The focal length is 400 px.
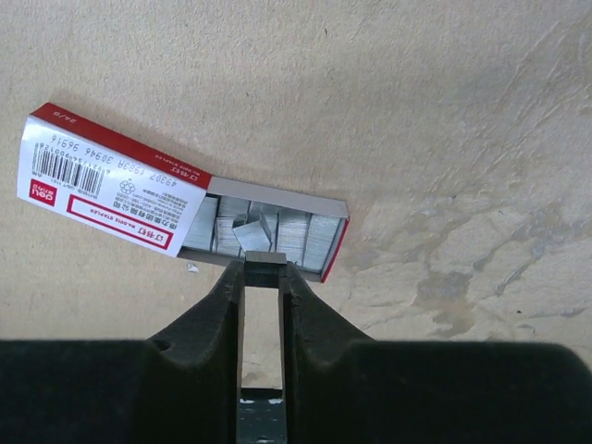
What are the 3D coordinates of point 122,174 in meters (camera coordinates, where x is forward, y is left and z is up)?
(0.146, 0.065, 0.018)

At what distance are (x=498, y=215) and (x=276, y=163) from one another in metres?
0.098

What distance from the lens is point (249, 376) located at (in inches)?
9.44

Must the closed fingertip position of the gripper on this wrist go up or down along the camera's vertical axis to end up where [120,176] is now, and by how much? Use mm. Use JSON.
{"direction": "up", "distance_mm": 35}

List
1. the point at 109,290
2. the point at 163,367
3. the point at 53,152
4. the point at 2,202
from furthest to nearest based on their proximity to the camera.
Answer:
the point at 109,290, the point at 2,202, the point at 53,152, the point at 163,367

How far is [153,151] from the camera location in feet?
0.508

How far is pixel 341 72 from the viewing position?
14.3cm

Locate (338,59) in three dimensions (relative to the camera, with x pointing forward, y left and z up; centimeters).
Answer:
(14.1, -1.4, 5.6)

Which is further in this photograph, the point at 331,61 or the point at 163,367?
the point at 331,61

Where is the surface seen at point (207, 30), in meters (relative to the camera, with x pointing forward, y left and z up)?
(0.134, 0.030, 0.065)

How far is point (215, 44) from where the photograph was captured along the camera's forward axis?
0.137 metres

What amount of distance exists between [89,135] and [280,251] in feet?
0.286

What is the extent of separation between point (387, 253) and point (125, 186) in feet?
0.385

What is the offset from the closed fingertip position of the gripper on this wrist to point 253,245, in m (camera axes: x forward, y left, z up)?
(0.019, 0.005, 0.008)

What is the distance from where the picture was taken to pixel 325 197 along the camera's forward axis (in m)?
0.172

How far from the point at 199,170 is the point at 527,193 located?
135 mm

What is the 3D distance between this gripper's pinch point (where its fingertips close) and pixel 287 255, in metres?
0.027

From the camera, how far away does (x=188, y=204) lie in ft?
0.508

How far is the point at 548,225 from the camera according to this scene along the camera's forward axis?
0.181 m

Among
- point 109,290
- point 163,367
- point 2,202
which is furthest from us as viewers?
point 109,290

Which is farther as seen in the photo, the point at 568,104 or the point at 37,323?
the point at 37,323

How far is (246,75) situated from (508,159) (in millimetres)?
106

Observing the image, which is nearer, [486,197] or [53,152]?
[53,152]

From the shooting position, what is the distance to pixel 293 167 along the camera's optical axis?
163 millimetres

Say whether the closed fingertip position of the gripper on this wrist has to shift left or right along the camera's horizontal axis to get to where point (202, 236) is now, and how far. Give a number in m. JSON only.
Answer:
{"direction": "left", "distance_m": 0.026}

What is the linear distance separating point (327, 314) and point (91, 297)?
6.22 inches

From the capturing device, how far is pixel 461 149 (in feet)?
0.525
